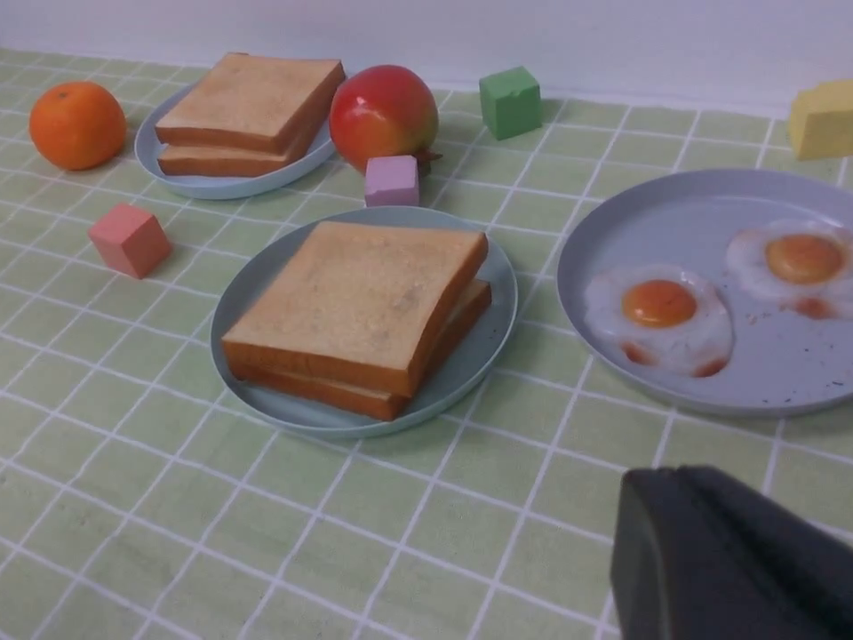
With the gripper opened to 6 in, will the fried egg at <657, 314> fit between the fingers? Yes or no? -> Yes
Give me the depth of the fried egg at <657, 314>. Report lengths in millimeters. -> About 444 mm
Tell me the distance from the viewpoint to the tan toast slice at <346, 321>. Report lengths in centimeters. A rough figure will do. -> About 43 cm
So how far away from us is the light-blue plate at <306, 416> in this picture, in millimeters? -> About 451 mm
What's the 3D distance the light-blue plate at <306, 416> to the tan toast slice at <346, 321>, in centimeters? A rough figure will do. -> About 6 cm
